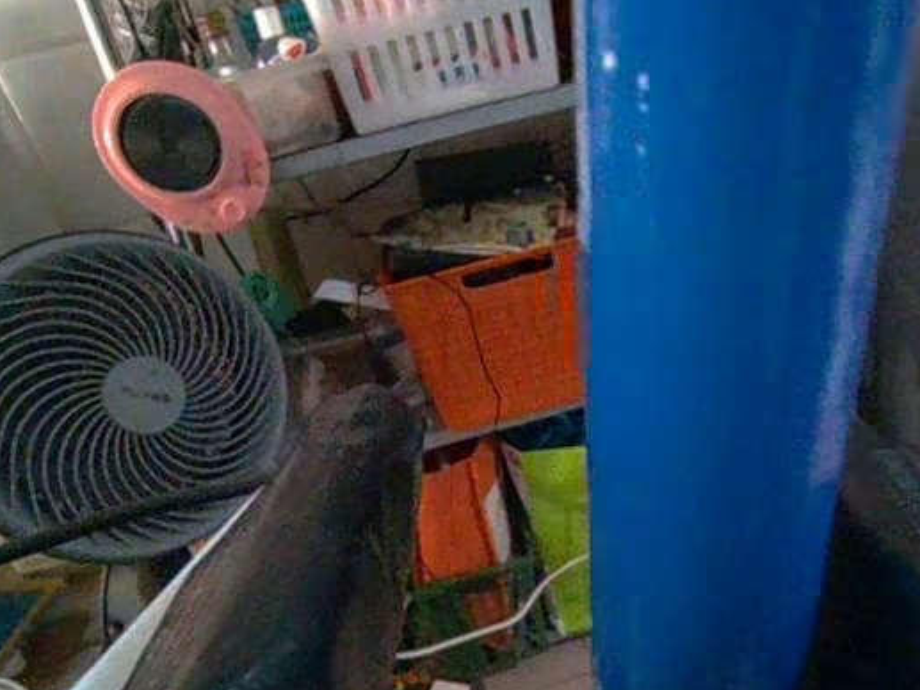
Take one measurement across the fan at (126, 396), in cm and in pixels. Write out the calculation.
True size ≈ 23.7 cm
Edge pixels: (126, 235), (126, 505)
Apparent size = 505 - 235 = 270 px
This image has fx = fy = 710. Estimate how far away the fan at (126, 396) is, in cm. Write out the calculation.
Distance from the camera = focal length × true size / apparent size = 710 × 23.7 / 270 = 62.3 cm
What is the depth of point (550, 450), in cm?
94.2
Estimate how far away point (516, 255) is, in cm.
79.8
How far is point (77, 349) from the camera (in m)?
0.602
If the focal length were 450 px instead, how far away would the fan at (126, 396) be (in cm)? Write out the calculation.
Distance from the camera = focal length × true size / apparent size = 450 × 23.7 / 270 = 39.5 cm
